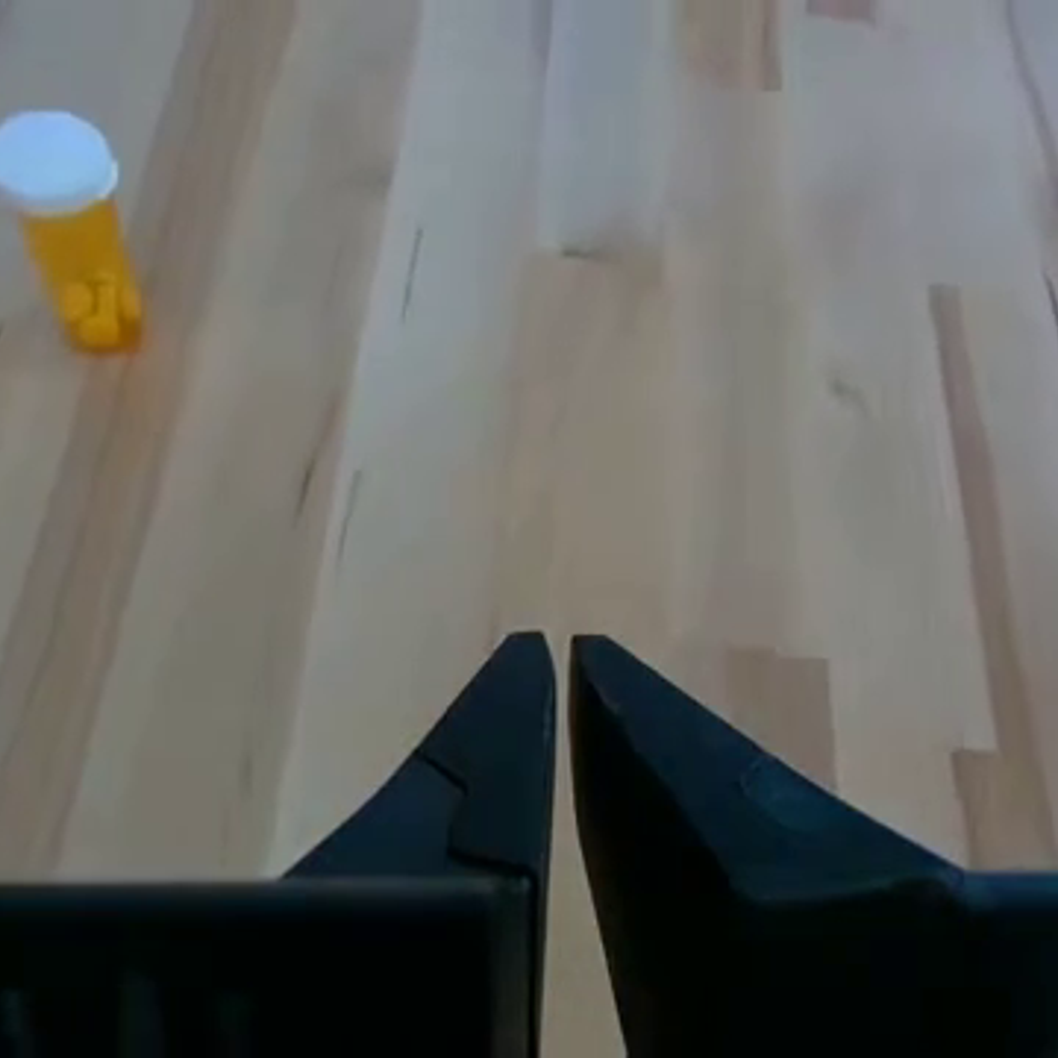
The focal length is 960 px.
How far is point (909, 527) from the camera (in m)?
0.270
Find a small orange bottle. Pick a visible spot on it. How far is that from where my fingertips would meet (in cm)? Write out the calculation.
Where the fingertips would meet: at (584, 701), depth: about 10.9 cm
Small orange bottle: at (54, 171), depth: about 21.1 cm
Ahead = object depth - fingertip depth = 21.1 - 10.9 = 10.2 cm
Right of the fingertips: about -10.7 cm
Down from the fingertips: about -10.0 cm
Distance = sqrt(ahead^2 + right^2 + down^2) = sqrt(10.2^2 + (-10.7)^2 + (-10.0)^2) = 17.8 cm
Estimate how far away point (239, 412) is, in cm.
26.0
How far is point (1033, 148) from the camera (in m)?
0.351
